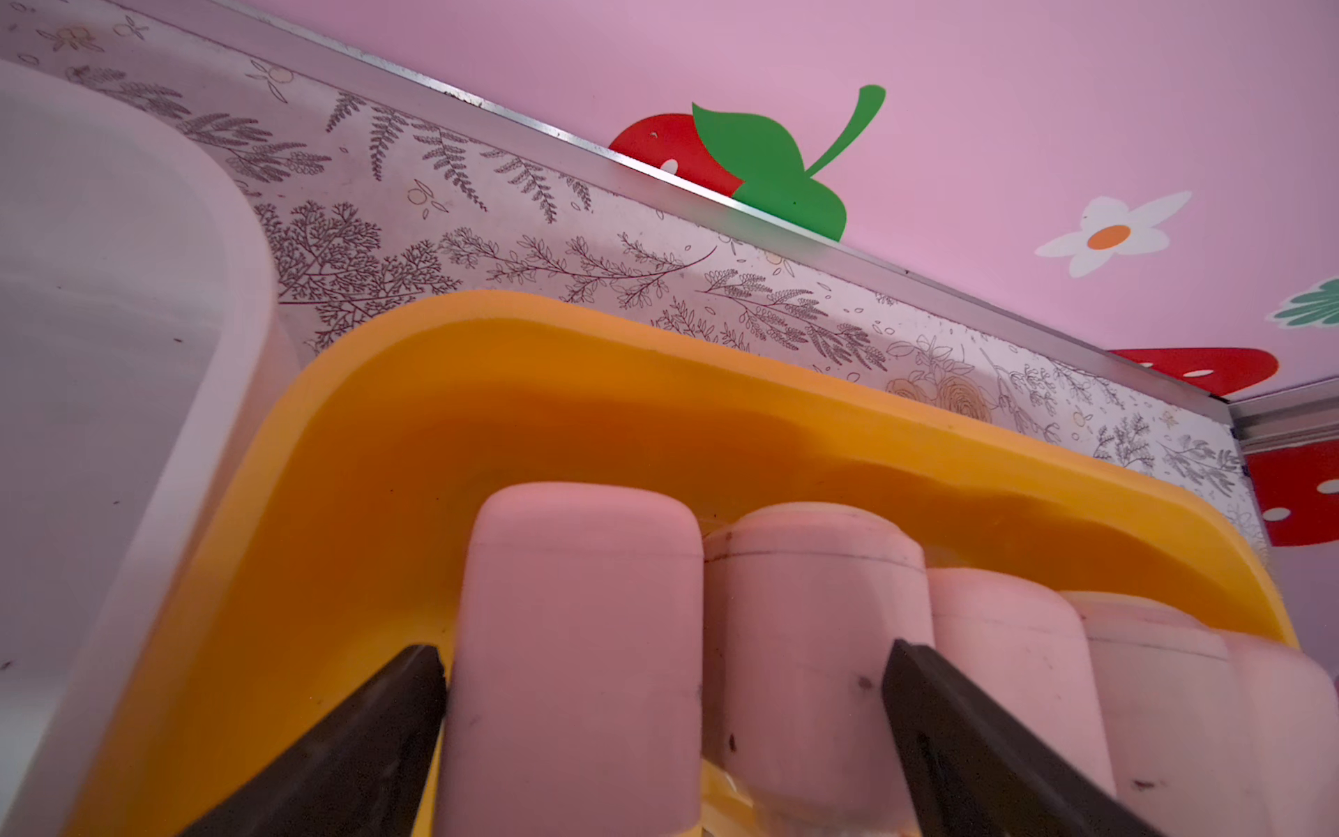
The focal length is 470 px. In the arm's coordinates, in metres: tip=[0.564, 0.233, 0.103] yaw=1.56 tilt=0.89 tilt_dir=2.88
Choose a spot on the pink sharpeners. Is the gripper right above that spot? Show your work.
Pink sharpeners: at (580, 615)
Spot straight below the gripper: (595, 651)
Error right in the image ≈ -0.019 m
Error up in the image ≈ 0.011 m
Image right, in the arm's axes = (cos(yaw), sin(yaw)) = (cos(1.56), sin(1.56)) = (0.011, 1.000)
Image up, in the arm's axes = (-sin(yaw), cos(yaw)) = (-1.000, 0.011)
Move = error right × image right + error up × image up = -0.019 × (0.011, 1.000) + 0.011 × (-1.000, 0.011) = (-0.011, -0.019) m
Target = tip + move = (0.564, 0.233) + (-0.011, -0.019) = (0.553, 0.214) m
Length of the move = √((-0.011)² + (-0.019)²) = 0.022 m
Lined up (within 0.02 m)? 0.022 ≥ 0.02, so no
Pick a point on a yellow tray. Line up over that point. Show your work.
Yellow tray: at (507, 312)
Spot straight below the gripper: (595, 651)
Error right in the image ≈ -0.041 m
Error up in the image ≈ 0.080 m
Image right, in the arm's axes = (cos(yaw), sin(yaw)) = (cos(1.56), sin(1.56)) = (0.011, 1.000)
Image up, in the arm's axes = (-sin(yaw), cos(yaw)) = (-1.000, 0.011)
Move = error right × image right + error up × image up = -0.041 × (0.011, 1.000) + 0.080 × (-1.000, 0.011) = (-0.080, -0.040) m
Target = tip + move = (0.564, 0.233) + (-0.080, -0.040) = (0.484, 0.193) m
Length of the move = √((-0.080)² + (-0.040)²) = 0.089 m
Lined up to begin with (within 0.02 m)? 0.089 ≥ 0.02, so no
